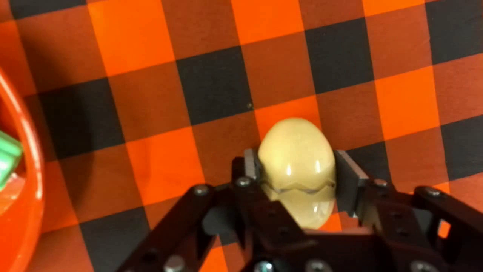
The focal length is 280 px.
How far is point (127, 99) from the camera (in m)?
0.172
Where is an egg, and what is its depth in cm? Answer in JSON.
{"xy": [297, 171], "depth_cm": 14.7}
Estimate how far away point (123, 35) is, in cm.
16.8
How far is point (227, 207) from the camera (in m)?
0.118
